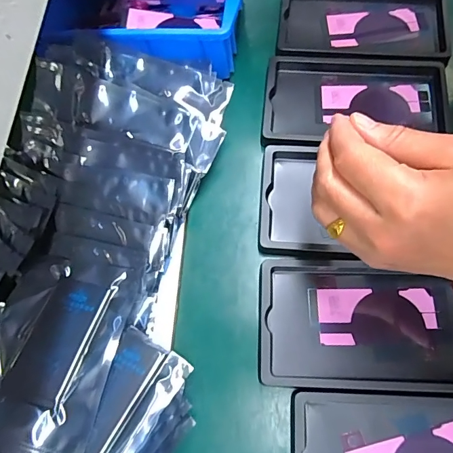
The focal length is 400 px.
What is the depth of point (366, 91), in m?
0.35
